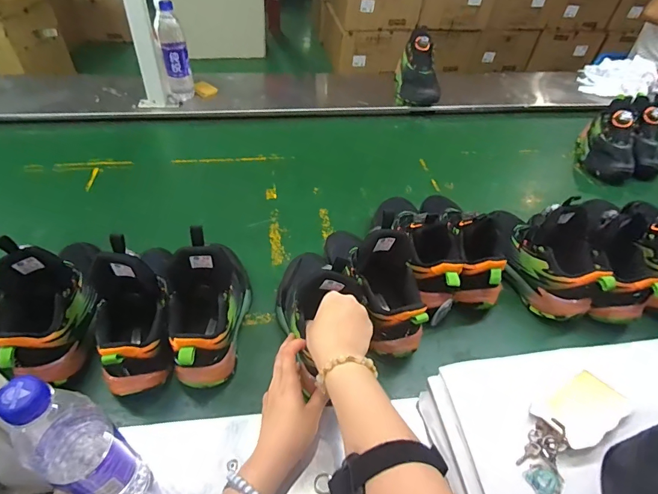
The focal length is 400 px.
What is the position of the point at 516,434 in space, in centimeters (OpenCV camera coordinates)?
(21.6, 21.8, 47.3)

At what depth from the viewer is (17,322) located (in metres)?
0.492

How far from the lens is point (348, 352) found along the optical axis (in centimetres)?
40.4

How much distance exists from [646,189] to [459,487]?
3.004 feet

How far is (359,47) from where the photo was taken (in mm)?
2597

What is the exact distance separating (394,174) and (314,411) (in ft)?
2.010

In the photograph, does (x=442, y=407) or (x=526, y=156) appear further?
(x=526, y=156)

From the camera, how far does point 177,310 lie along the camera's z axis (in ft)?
1.666

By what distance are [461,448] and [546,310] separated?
0.306 meters

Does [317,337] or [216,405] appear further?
[216,405]

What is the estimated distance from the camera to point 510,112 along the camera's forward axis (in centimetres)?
114.6

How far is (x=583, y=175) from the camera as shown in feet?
3.223

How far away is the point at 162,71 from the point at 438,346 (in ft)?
2.976

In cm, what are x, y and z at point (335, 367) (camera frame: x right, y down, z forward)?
(0.6, 11.7, 38.8)

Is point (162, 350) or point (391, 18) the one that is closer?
point (162, 350)

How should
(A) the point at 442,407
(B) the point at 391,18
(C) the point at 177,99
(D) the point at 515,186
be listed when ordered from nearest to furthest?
(A) the point at 442,407
(D) the point at 515,186
(C) the point at 177,99
(B) the point at 391,18

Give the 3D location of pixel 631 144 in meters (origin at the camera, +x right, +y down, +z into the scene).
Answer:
(0.679, -0.230, 0.949)

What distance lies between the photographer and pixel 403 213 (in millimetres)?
723

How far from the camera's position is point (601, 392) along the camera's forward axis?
504 mm

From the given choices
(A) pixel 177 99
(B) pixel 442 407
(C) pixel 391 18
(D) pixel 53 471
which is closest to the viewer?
(D) pixel 53 471

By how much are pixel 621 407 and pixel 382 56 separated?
2.572 metres

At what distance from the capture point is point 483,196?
0.921 meters

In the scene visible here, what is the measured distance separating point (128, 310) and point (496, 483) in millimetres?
484
